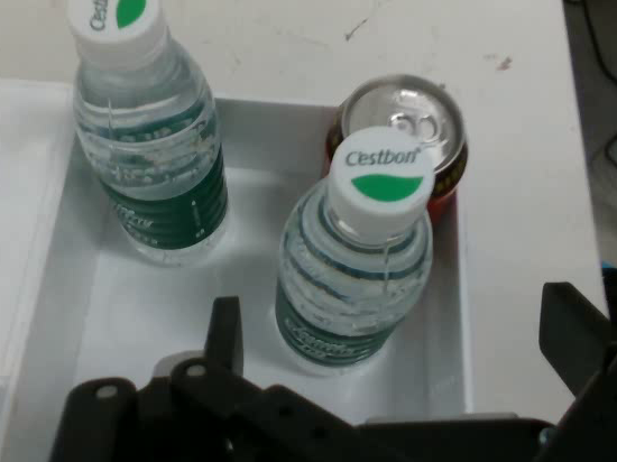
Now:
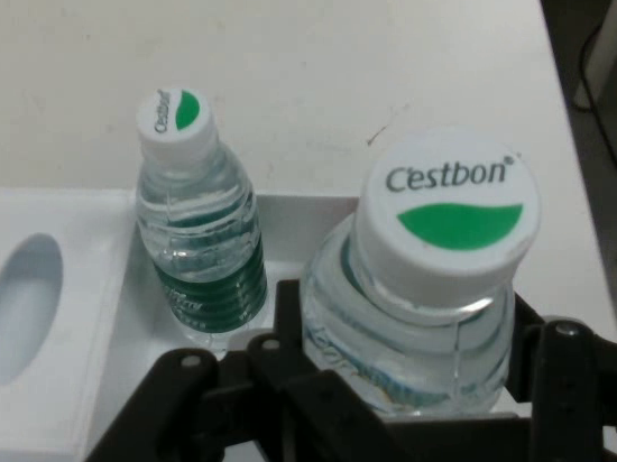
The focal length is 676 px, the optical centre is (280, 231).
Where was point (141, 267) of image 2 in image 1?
[85, 171]
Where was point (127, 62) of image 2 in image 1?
out of view
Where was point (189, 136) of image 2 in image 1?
[132, 36]
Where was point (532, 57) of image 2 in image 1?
out of view
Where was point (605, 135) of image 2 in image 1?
[591, 30]
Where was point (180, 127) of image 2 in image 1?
[121, 24]
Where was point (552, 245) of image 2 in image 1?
[535, 162]
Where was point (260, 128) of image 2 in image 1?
[226, 12]
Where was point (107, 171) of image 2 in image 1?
[49, 53]
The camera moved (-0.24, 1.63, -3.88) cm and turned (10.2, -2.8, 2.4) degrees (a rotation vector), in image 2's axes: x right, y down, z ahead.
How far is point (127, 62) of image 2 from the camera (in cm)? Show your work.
Match in image 1: out of view, so can't triangulate
Estimated depth: about 56.9 cm
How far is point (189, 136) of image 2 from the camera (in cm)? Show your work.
Match in image 1: (132, 36)
Lens distortion: small
Without the rotation = (132, 36) rotated by (-10.2, 2.8, -2.4) degrees = (165, 168)
Shift in y = 168 - 136 = 32 px
Pixels from centre = 168 - 231 = -63 px
Depth = (focal length * move down - pixels from centre * move ahead) / shift = (676 * 1.63 - (-63) * (-3.88)) / 32 = (1101.88 - 244.44) / 32 = 857.44 / 32 = 26.8 cm
